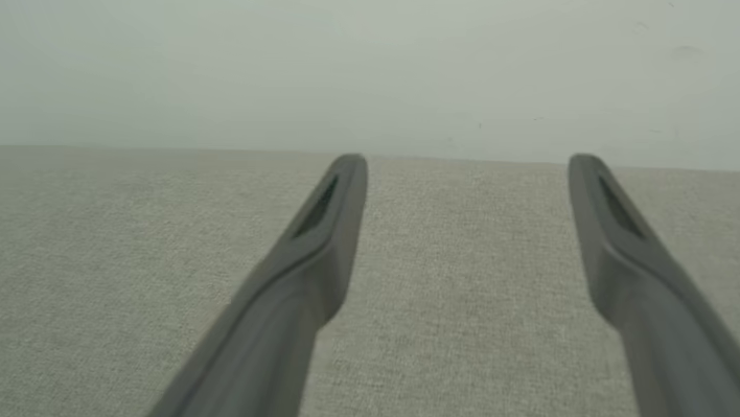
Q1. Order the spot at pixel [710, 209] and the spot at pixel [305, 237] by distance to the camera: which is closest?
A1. spot at pixel [305, 237]

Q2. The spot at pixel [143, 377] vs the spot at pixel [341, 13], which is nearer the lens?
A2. spot at pixel [143, 377]

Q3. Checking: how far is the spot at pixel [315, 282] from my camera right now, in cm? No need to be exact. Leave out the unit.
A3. 9

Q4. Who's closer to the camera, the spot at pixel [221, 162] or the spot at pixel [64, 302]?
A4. spot at pixel [64, 302]

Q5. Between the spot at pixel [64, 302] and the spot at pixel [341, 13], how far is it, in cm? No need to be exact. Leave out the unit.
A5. 40

